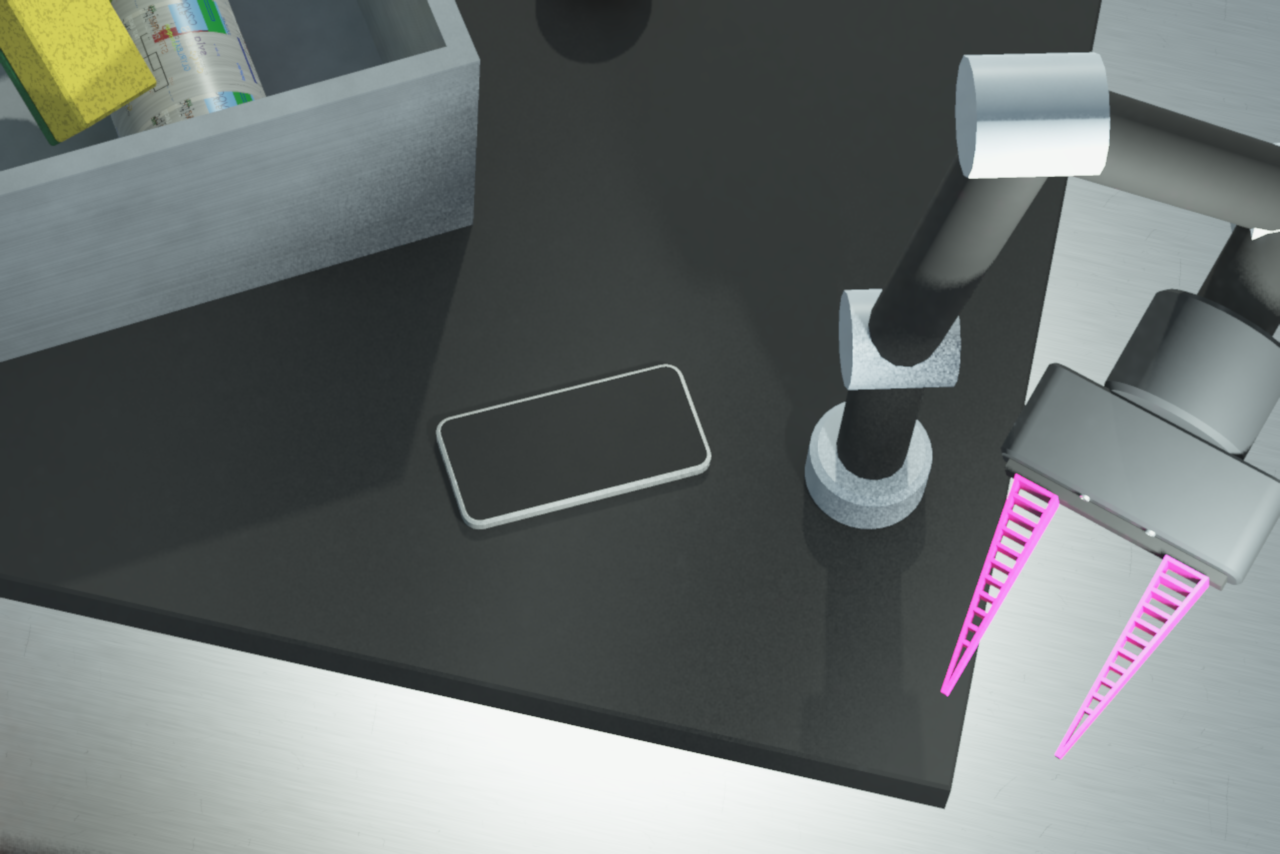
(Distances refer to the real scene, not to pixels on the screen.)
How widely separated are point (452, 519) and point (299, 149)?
0.730ft

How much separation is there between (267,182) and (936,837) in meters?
0.971

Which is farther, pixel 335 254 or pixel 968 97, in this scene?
pixel 335 254

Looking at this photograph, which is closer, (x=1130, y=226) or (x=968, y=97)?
(x=968, y=97)

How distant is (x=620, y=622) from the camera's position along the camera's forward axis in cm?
206.0

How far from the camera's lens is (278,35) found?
2.225 meters

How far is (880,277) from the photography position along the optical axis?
2174 millimetres

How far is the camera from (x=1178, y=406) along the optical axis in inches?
66.73

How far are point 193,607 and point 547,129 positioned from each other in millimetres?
369

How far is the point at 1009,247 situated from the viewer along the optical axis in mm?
2189

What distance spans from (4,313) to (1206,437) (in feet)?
2.335

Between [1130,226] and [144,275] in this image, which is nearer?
[144,275]

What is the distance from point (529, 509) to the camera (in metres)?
2.080

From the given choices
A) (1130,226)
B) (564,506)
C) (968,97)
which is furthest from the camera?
(1130,226)

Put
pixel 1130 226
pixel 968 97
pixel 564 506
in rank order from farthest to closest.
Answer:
pixel 1130 226, pixel 564 506, pixel 968 97

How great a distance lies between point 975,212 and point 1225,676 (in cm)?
127.6

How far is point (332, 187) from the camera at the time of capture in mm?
2082

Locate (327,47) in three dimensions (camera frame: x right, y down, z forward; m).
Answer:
(-0.185, -0.225, 2.223)

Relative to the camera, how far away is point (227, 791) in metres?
2.788

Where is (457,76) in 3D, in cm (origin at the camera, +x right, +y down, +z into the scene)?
(-9.9, -19.0, 203.1)

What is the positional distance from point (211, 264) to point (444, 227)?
5.63 inches

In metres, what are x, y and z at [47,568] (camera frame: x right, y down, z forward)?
(-0.324, 0.077, 2.054)

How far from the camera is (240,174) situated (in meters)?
2.036
